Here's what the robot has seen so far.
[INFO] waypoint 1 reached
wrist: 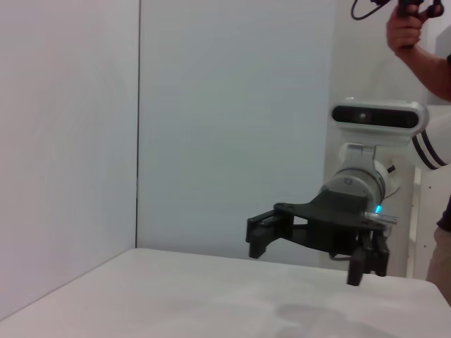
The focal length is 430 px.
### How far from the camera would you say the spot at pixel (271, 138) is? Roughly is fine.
83 cm

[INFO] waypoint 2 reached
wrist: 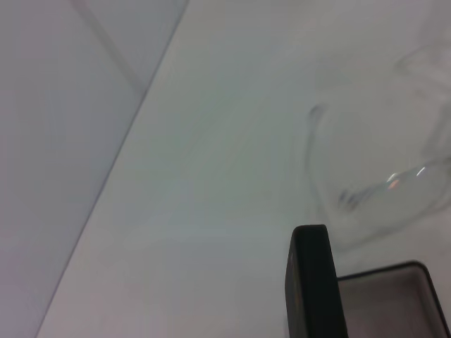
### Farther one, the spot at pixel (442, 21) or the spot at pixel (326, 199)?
the spot at pixel (442, 21)

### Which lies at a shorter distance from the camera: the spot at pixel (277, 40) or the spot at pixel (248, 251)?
the spot at pixel (248, 251)

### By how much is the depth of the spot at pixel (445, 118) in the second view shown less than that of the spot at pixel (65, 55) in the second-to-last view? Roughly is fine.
31 cm

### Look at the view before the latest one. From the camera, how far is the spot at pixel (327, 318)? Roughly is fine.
62 cm

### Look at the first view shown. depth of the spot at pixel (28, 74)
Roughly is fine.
59 cm

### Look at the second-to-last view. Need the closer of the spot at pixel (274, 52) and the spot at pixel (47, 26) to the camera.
the spot at pixel (47, 26)

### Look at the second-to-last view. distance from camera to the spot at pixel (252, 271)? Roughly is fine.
80 cm

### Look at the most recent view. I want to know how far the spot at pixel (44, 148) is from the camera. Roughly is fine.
42 cm

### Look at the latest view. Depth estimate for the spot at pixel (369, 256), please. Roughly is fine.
31 cm

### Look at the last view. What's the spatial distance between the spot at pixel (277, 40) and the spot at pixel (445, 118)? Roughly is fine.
23 cm

